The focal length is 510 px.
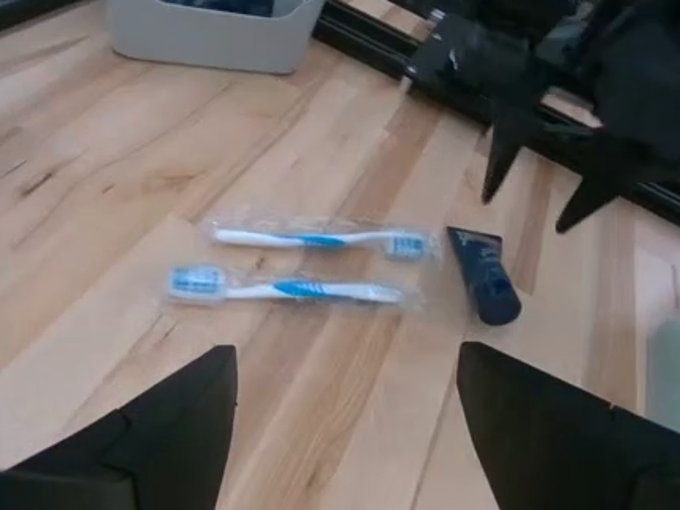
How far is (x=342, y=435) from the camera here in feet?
0.93

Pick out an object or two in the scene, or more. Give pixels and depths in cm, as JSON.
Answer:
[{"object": "toothbrushes", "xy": [304, 290], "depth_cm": 32.9}]

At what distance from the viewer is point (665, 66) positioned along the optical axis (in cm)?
25.9

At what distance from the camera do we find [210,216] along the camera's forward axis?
0.36m

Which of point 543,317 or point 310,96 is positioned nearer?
point 543,317

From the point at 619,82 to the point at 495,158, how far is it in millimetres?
87

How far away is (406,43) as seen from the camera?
59.7 centimetres

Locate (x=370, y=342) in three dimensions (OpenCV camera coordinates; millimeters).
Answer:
(19, 57, 331)

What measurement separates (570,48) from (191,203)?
0.26 metres

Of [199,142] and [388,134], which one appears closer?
[199,142]

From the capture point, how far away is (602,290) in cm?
44.6

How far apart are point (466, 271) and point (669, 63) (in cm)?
18.1

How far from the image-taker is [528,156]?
555 millimetres

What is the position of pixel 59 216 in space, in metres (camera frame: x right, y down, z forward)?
(-0.180, -0.025, 0.315)

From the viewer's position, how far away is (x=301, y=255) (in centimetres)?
36.0

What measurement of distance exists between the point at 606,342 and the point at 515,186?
0.566ft

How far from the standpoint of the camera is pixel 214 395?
84 mm

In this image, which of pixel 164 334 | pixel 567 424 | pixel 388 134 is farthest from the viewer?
pixel 388 134
